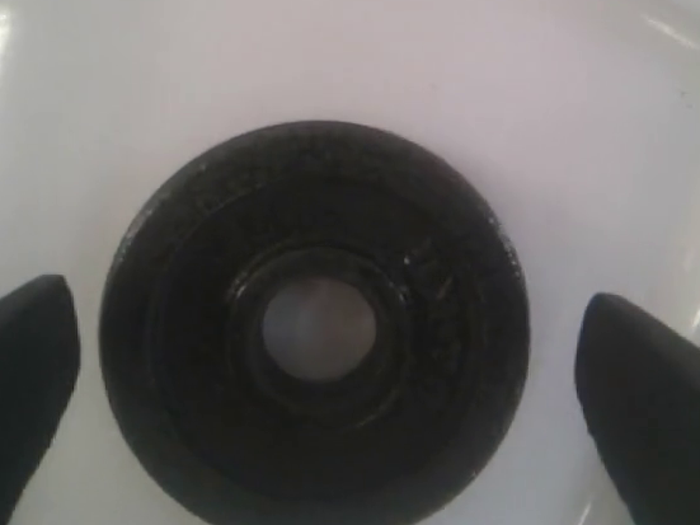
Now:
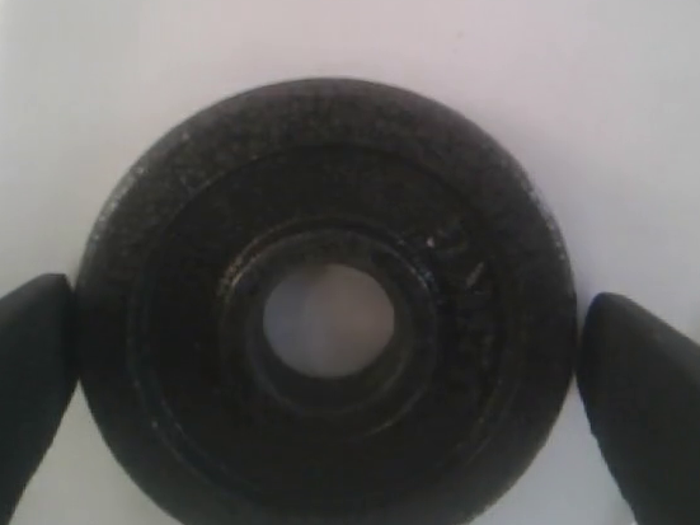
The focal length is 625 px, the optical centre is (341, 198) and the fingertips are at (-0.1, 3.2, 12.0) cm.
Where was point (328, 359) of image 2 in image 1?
[317, 366]
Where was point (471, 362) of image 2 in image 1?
[441, 365]
